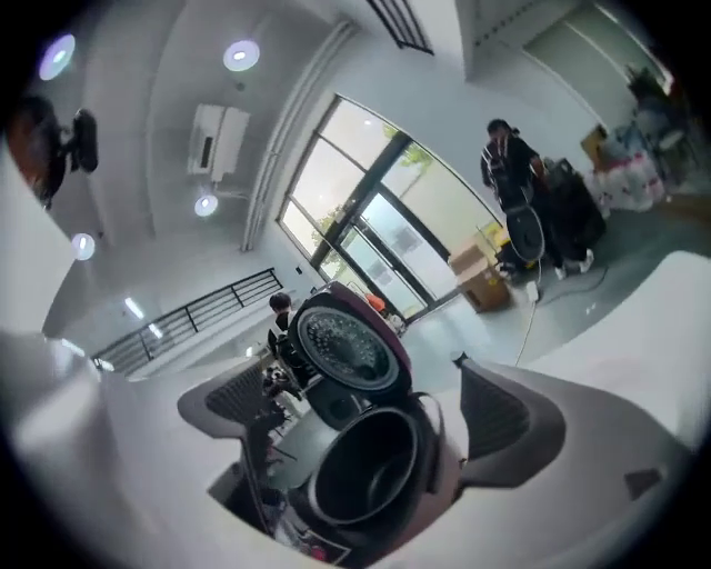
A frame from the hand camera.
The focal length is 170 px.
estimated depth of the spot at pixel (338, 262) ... 3.92 metres
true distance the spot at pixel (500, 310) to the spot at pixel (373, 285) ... 2.44 metres
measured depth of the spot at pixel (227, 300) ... 3.71 metres
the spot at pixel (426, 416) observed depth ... 0.23 metres
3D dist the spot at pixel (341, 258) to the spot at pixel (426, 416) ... 3.63 metres
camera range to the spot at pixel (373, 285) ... 3.62 metres
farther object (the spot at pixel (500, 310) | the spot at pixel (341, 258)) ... the spot at pixel (341, 258)
